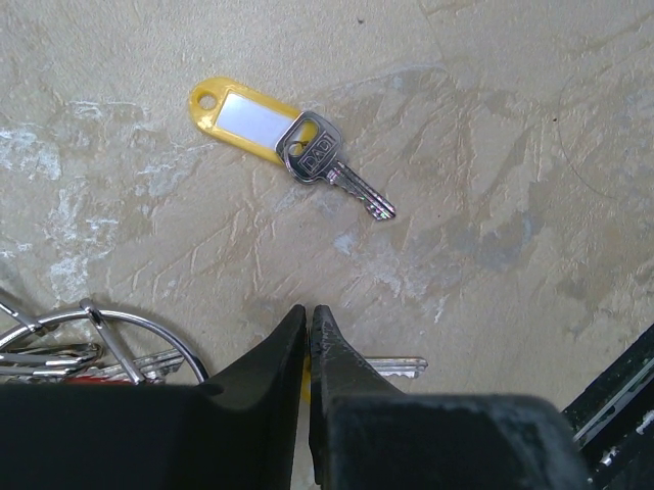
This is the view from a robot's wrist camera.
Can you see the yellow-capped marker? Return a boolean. False
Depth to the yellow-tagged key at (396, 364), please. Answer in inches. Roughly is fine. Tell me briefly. Looks like 6 in.
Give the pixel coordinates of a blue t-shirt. I can't tell, because I don't see any blue t-shirt.
